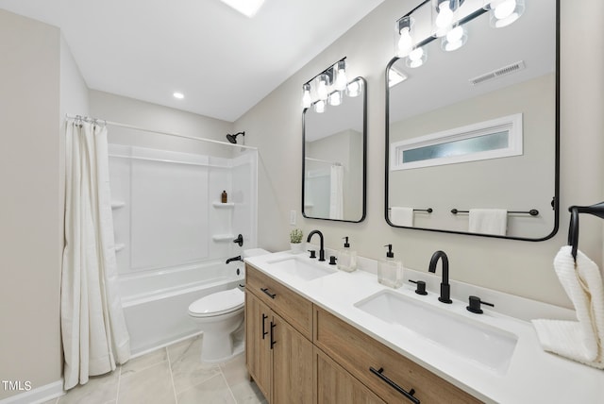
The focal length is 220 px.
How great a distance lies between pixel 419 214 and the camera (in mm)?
1111

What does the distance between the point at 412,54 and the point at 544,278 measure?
114cm

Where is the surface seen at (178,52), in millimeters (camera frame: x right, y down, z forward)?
(-998, -1212, 1744)

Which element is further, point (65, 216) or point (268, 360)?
point (65, 216)

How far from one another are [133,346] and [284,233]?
1.64 meters

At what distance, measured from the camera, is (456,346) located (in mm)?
830

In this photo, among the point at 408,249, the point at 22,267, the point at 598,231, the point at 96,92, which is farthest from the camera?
the point at 96,92

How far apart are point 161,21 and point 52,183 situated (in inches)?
52.0

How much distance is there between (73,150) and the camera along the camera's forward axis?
1603 mm

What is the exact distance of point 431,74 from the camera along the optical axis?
1.09 meters

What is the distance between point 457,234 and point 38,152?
99.8 inches

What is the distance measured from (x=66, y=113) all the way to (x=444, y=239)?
8.64ft

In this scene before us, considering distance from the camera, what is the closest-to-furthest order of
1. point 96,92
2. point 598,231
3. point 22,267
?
1. point 598,231
2. point 22,267
3. point 96,92

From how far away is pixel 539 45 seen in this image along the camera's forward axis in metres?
0.80

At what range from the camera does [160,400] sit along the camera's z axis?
56.6 inches

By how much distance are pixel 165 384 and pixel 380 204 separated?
199 cm

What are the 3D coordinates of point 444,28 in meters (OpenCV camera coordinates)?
(0.66, -0.81, 1.00)

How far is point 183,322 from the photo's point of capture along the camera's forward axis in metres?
2.12

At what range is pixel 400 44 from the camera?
1129mm

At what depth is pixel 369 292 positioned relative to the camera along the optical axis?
1.01 meters

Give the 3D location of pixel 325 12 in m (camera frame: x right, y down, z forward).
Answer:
(0.15, -1.21, 1.38)

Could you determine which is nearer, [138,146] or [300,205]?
[300,205]
